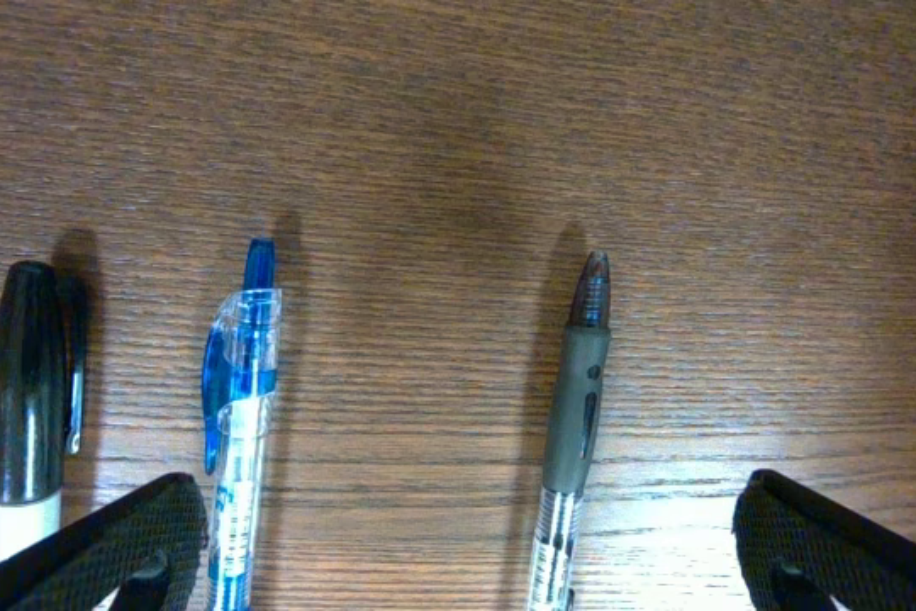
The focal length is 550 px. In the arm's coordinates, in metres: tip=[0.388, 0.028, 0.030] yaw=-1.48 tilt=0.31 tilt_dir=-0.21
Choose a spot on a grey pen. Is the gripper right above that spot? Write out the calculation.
Grey pen: at (577, 391)
Going straight down, the gripper lands at: (460, 419)
Gap right in the image ≈ 0.026 m
Gap up in the image ≈ 0.010 m
Image right, in the arm's axes = (cos(yaw), sin(yaw)) = (cos(-1.48), sin(-1.48)) = (0.091, -0.996)
Image up, in the arm's axes = (-sin(yaw), cos(yaw)) = (0.996, 0.091)
Move = gap right × image right + gap up × image up = 0.026 × (0.091, -0.996) + 0.010 × (0.996, 0.091) = (0.012, -0.025) m
New position = tip + move = (0.388, 0.028) + (0.012, -0.025) = (0.400, 0.003) m
Length of the move = √(0.012² + (-0.025)²) = 0.028 m
Lined up (within 0.02 m)? 0.028 ≥ 0.02, so no
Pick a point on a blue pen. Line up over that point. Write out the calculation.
Blue pen: at (243, 341)
Going straight down, the gripper lands at: (460, 419)
Gap right in the image ≈ -0.046 m
Gap up in the image ≈ 0.021 m
Image right, in the arm's axes = (cos(yaw), sin(yaw)) = (cos(-1.48), sin(-1.48)) = (0.091, -0.996)
Image up, in the arm's axes = (-sin(yaw), cos(yaw)) = (0.996, 0.091)
Move = gap right × image right + gap up × image up = -0.046 × (0.091, -0.996) + 0.021 × (0.996, 0.091) = (0.017, 0.048) m
New position = tip + move = (0.388, 0.028) + (0.017, 0.048) = (0.405, 0.076) m
Length of the move = √(0.017² + 0.048²) = 0.051 m
Lined up to begin with (within 0.02 m)? 0.051 ≥ 0.02, so no
